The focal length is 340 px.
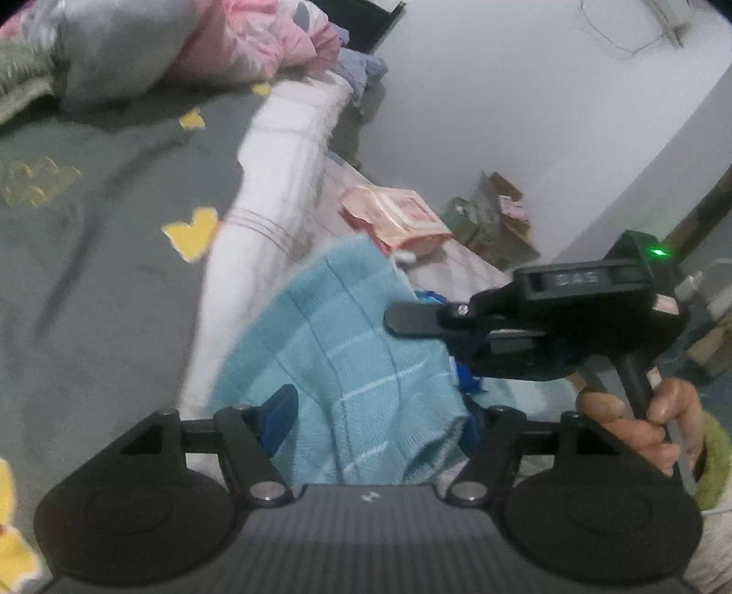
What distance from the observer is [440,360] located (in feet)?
0.534

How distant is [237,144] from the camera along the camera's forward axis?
0.345 metres

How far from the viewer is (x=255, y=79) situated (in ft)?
1.629

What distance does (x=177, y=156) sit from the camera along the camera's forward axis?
27.6 centimetres

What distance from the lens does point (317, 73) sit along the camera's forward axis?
2.647 ft

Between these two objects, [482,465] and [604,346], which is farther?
[604,346]

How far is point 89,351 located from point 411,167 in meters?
1.959

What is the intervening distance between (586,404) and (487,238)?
1737 mm

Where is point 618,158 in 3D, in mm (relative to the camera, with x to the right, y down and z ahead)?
(1295, -806, 1308)

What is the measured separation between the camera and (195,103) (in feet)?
1.193

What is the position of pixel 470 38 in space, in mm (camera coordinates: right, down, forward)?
(512, -1422, 1292)

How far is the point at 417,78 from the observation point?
148.2 centimetres

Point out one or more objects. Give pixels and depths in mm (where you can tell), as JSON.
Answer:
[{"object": "pink pack", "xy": [394, 220], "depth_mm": 429}, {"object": "grey sheet", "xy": [101, 256], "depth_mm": 161}, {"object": "blue towel", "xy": [339, 347]}]

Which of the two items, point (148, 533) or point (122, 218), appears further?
point (122, 218)

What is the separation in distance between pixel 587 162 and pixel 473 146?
0.676 metres

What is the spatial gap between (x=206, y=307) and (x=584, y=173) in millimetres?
1995

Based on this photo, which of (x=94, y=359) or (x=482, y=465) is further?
(x=94, y=359)

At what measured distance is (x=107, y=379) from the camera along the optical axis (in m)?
0.120
